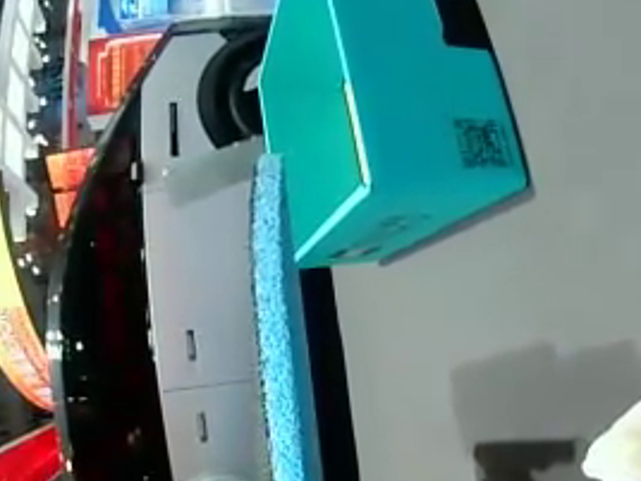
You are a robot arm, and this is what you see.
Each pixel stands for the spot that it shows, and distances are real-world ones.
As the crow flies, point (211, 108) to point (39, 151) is 15.1 feet.
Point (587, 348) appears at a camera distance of 1.1 feet.
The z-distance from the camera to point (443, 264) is 1.8 feet.
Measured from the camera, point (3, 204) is 18.4 feet away.
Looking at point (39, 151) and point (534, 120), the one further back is point (39, 151).
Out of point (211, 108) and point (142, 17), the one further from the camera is point (142, 17).
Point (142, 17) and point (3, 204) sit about 9.9 feet from each other.
